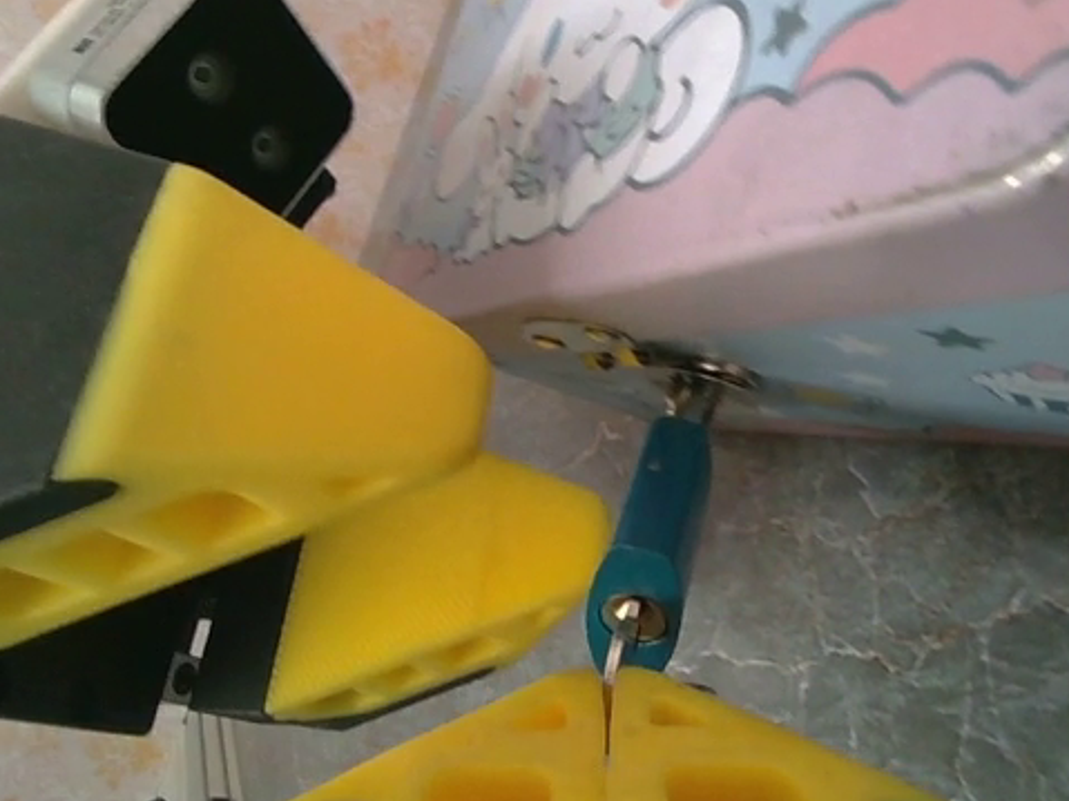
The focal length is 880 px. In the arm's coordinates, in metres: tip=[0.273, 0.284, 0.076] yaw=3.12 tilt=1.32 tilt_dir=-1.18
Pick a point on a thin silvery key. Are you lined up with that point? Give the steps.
Thin silvery key: at (619, 628)
Where the gripper would land if lowered straight down: (979, 782)
Error right in the image ~ -0.002 m
Error up in the image ~ 0.010 m
Image right, in the arm's axes = (cos(yaw), sin(yaw)) = (cos(3.12), sin(3.12)) = (-1.000, 0.022)
Image up, in the arm's axes = (-sin(yaw), cos(yaw)) = (-0.022, -1.000)
Move = error right * image right + error up * image up = -0.002 * (-1.000, 0.022) + 0.010 * (-0.022, -1.000) = (0.002, -0.010) m
Goal = tip + move = (0.273, 0.284) + (0.002, -0.010) = (0.275, 0.274) m
Length of the move = sqrt(0.002**2 + (-0.010)**2) = 0.010 m
Lined up (within 0.02 m)? 0.010 < 0.02, so yes
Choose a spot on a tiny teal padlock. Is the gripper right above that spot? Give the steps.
Tiny teal padlock: at (648, 505)
Where the gripper would land if lowered straight down: (979, 782)
Error right in the image ~ 0.006 m, ignoring height (the point only appears left of the landing spot because of the viewpoint)
Error up in the image ~ 0.023 m
Image right, in the arm's axes = (cos(yaw), sin(yaw)) = (cos(3.12), sin(3.12)) = (-1.000, 0.022)
Image up, in the arm's axes = (-sin(yaw), cos(yaw)) = (-0.022, -1.000)
Move = error right * image right + error up * image up = 0.006 * (-1.000, 0.022) + 0.023 * (-0.022, -1.000) = (-0.007, -0.023) m
Goal = tip + move = (0.273, 0.284) + (-0.007, -0.023) = (0.266, 0.261) m
Length of the move = sqrt((-0.007)**2 + (-0.023)**2) = 0.024 m
Lined up (within 0.02 m)? 0.024 >= 0.02, so no
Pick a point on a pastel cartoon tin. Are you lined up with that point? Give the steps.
Pastel cartoon tin: at (960, 148)
Where the gripper would land if lowered straight down: (979, 782)
Error right in the image ~ 0.062 m, ignoring height (the point only appears left of the landing spot because of the viewpoint)
Error up in the image ~ 0.021 m
Image right, in the arm's axes = (cos(yaw), sin(yaw)) = (cos(3.12), sin(3.12)) = (-1.000, 0.022)
Image up, in the arm's axes = (-sin(yaw), cos(yaw)) = (-0.022, -1.000)
Move = error right * image right + error up * image up = 0.062 * (-1.000, 0.022) + 0.021 * (-0.022, -1.000) = (-0.062, -0.020) m
Goal = tip + move = (0.273, 0.284) + (-0.062, -0.020) = (0.211, 0.264) m
Length of the move = sqrt((-0.062)**2 + (-0.020)**2) = 0.065 m
Lined up (within 0.02 m)? 0.065 >= 0.02, so no
